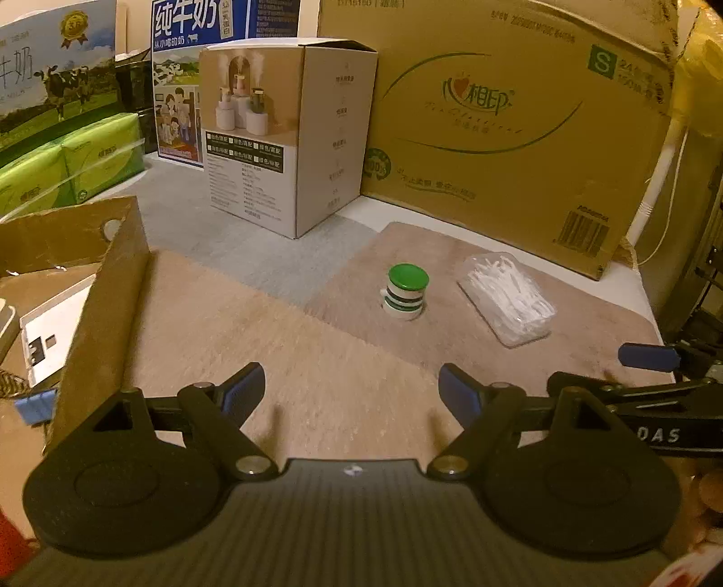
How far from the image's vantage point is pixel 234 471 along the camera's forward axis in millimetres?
57

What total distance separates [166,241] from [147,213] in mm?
77

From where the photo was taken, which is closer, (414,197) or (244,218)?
(244,218)

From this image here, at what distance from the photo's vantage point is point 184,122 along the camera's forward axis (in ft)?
1.32

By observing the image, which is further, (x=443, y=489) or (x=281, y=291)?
(x=281, y=291)

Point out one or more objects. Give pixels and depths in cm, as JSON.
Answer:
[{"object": "green lid", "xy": [409, 276], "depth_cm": 24.4}, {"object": "large brown carton", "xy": [497, 126], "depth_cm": 29.1}, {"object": "white product box", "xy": [289, 144], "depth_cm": 25.8}, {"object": "open cardboard box", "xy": [104, 289], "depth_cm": 16.6}, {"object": "brown mat", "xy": [316, 375], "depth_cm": 20.6}]

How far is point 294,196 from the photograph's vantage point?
11.34 inches

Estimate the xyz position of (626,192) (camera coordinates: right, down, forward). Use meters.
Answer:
(0.286, -0.098, 0.257)

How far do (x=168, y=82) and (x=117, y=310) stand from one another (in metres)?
0.38

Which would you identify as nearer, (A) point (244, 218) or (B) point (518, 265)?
(B) point (518, 265)

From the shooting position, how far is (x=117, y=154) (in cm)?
36.3

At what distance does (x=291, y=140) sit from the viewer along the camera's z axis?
25.6cm

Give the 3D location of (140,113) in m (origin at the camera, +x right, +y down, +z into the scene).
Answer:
(-0.354, -0.289, 0.426)

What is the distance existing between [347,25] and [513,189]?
0.843ft

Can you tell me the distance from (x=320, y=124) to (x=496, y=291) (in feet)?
0.68

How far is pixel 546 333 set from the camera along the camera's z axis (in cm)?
25.1

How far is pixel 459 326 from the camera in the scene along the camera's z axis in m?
0.25

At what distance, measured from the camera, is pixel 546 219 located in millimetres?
320
